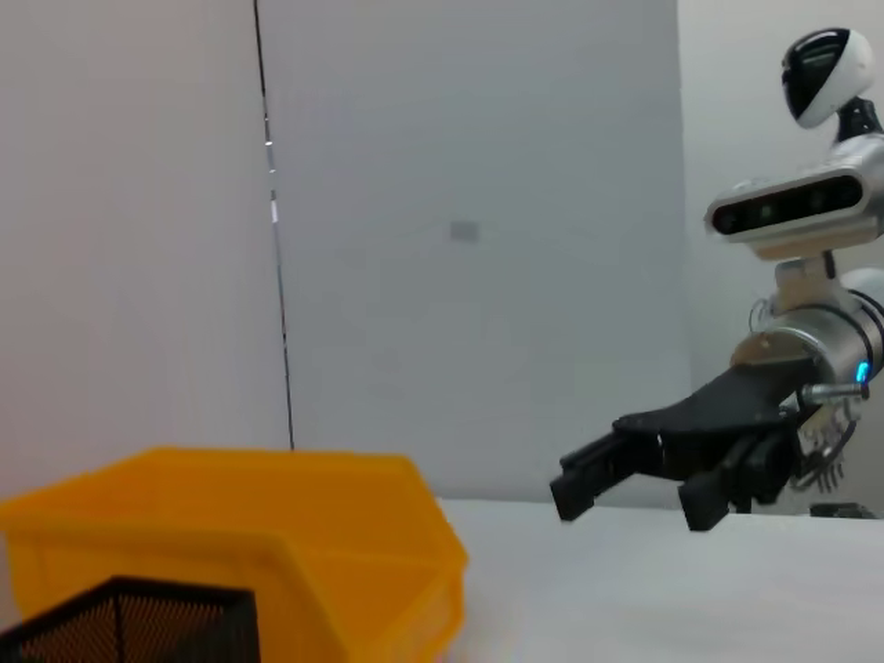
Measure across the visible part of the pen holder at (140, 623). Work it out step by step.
Real size ~ 8.3 cm
Opposite edges: (32, 620), (256, 620)
Size in pixels = 256 - 32 = 224 px
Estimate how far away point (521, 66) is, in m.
0.765
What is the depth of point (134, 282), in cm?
65.4
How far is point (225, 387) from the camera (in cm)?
76.2
